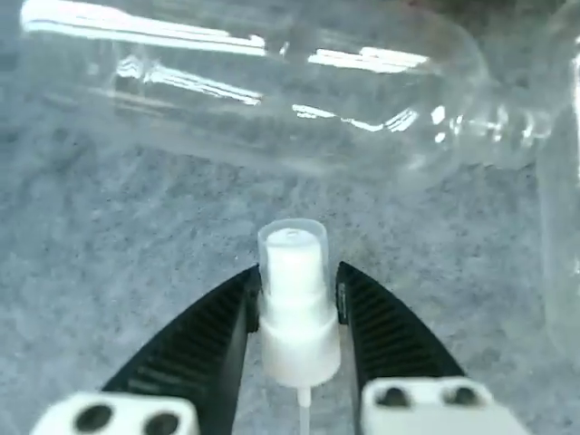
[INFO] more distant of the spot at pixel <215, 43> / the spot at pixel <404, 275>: the spot at pixel <404, 275>
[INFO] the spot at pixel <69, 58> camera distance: 12 centimeters
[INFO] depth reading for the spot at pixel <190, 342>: 10 centimeters
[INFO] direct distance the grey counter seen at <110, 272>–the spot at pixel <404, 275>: 10 centimeters
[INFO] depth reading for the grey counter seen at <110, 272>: 14 centimeters
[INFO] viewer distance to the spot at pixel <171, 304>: 15 centimeters
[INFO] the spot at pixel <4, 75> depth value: 12 centimeters
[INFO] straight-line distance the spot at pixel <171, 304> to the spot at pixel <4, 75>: 9 centimeters
